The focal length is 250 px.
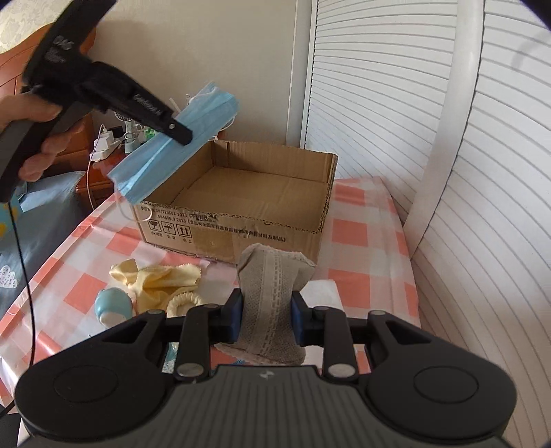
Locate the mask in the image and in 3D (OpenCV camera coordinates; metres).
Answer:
(162, 157), at (-0.108, -0.081, 0.241)

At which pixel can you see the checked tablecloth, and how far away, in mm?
(365,252), 353 mm

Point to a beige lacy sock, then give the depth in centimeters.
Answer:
[268, 292], 12.9 centimeters

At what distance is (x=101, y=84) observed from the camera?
12.2 centimetres

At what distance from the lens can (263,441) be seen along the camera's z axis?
36mm

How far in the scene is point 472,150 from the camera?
0.244 m

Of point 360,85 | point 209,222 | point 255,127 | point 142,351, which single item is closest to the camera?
point 142,351

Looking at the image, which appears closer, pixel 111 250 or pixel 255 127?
pixel 111 250

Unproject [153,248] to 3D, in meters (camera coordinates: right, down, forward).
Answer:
(-0.167, 0.018, 0.353)

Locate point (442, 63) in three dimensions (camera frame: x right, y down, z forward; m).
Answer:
(0.291, -0.286, 0.275)

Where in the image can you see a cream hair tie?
[184, 303]

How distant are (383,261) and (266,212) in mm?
190

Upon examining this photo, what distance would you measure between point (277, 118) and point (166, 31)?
60.6 centimetres

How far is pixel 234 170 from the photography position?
20.18 inches

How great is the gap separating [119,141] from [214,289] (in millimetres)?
746

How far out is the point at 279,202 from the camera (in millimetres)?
424

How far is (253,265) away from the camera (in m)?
0.140

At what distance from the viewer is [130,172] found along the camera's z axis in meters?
0.235

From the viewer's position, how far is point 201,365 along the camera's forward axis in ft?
0.191

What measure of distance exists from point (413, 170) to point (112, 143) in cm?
93.5

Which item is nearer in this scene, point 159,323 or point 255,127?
point 159,323

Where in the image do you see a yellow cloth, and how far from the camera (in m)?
(158, 279), 0.282 m
